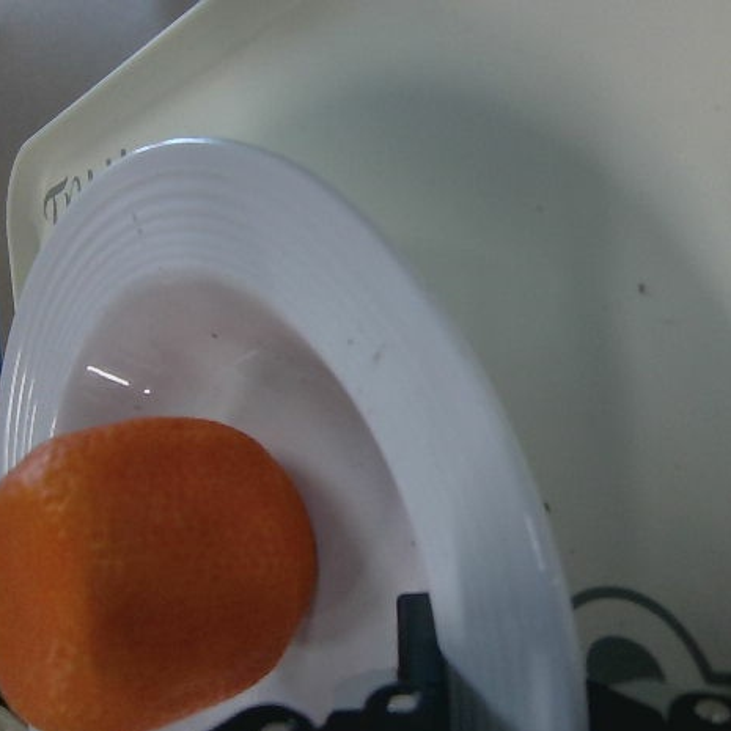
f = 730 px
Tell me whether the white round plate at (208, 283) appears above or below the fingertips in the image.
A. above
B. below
A. above
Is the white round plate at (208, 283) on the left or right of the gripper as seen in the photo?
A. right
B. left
B. left
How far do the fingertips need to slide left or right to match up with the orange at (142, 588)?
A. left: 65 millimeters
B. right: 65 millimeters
A. left: 65 millimeters
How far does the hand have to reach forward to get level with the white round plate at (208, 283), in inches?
0.5 inches
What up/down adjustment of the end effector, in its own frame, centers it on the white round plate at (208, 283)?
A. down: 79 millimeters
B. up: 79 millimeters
B. up: 79 millimeters
